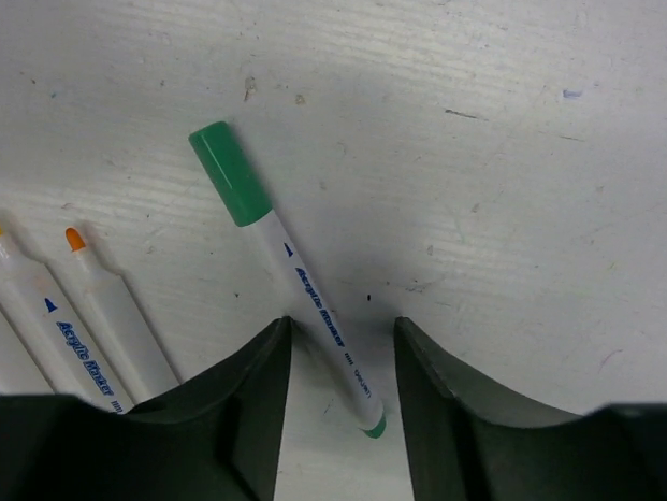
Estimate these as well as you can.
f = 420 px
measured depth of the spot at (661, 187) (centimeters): 13
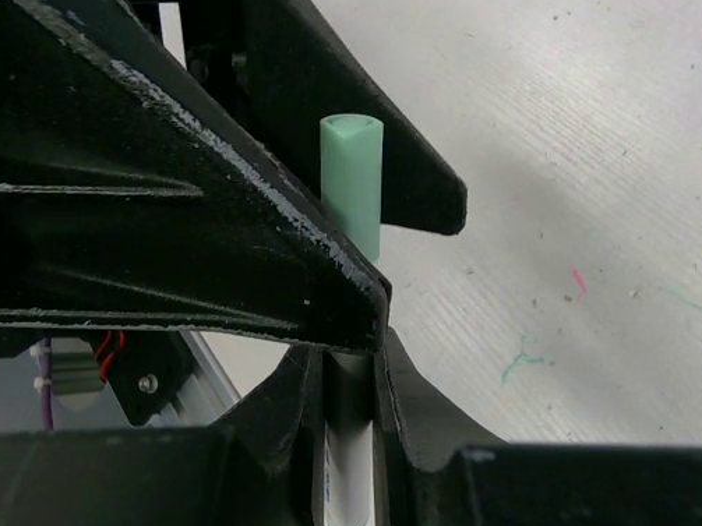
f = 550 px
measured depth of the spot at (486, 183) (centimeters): 29
